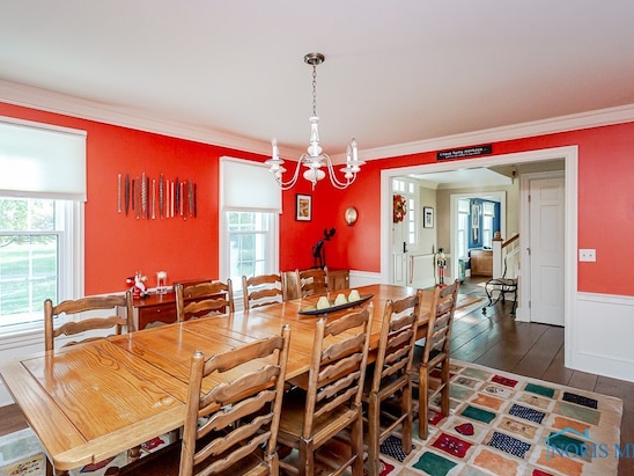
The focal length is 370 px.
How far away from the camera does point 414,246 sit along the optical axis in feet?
26.0

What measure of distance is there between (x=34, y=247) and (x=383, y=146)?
4090 mm

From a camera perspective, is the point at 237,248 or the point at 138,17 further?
the point at 237,248

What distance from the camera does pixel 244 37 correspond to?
2.11m

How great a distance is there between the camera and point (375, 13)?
1.90 m

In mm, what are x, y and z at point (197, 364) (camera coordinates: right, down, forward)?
(-347, 364, 1039)

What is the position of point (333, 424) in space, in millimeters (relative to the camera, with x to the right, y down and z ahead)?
(75, 867, 1712)

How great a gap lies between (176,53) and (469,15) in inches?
68.2

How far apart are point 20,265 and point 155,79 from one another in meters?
1.89

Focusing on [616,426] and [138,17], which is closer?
[138,17]

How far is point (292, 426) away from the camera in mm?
1681

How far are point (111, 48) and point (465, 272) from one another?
9.96 meters

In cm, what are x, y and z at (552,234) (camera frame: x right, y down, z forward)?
(338, -5, 545)

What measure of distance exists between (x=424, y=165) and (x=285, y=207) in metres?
1.92

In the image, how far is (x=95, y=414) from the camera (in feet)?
3.85

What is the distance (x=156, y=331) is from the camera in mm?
2083

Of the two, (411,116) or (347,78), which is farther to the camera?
(411,116)

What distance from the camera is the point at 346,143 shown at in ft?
15.6

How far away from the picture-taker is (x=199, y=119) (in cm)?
369

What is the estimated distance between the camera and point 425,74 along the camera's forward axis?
2679 mm

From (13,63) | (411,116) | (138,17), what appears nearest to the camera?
(138,17)

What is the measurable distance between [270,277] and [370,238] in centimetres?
255

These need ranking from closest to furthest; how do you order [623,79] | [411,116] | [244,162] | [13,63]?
[13,63] → [623,79] → [411,116] → [244,162]
